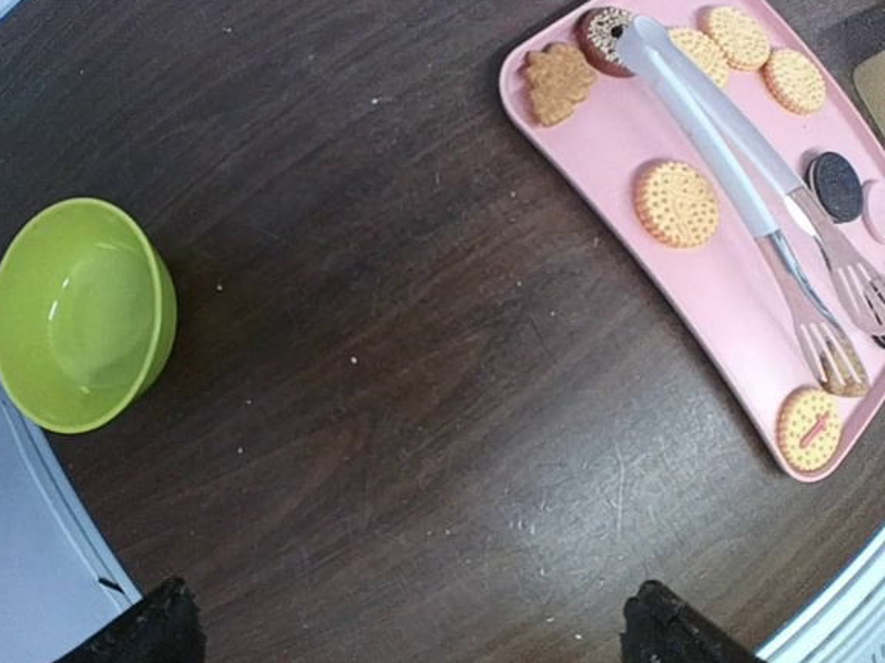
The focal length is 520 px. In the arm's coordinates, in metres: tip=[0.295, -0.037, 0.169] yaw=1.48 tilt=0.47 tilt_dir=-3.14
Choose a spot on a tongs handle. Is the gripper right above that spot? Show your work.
Tongs handle: at (644, 46)
Going straight down, the gripper lands at: (428, 471)
Error right in the image ≈ 0.112 m
Error up in the image ≈ 0.212 m
Image right, in the arm's axes = (cos(yaw), sin(yaw)) = (cos(1.48), sin(1.48)) = (0.091, 0.996)
Image up, in the arm's axes = (-sin(yaw), cos(yaw)) = (-0.996, 0.091)
Move = error right × image right + error up × image up = 0.112 × (0.091, 0.996) + 0.212 × (-0.996, 0.091) = (-0.201, 0.131) m
Target = tip + move = (0.295, -0.037) + (-0.201, 0.131) = (0.094, 0.094) m
Distance to move = √((-0.201)² + 0.131²) = 0.240 m
Lined up (within 0.02 m)? 0.240 ≥ 0.02, so no
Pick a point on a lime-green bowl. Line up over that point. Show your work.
Lime-green bowl: at (82, 318)
Going straight down, the gripper lands at: (428, 471)
Error right in the image ≈ -0.191 m
Error up in the image ≈ 0.078 m
Image right, in the arm's axes = (cos(yaw), sin(yaw)) = (cos(1.48), sin(1.48)) = (0.091, 0.996)
Image up, in the arm's axes = (-sin(yaw), cos(yaw)) = (-0.996, 0.091)
Move = error right × image right + error up × image up = -0.191 × (0.091, 0.996) + 0.078 × (-0.996, 0.091) = (-0.095, -0.183) m
Target = tip + move = (0.295, -0.037) + (-0.095, -0.183) = (0.200, -0.220) m
Distance to move = √((-0.095)² + (-0.183)²) = 0.206 m
Lined up before moving (within 0.02 m)? 0.206 ≥ 0.02, so no
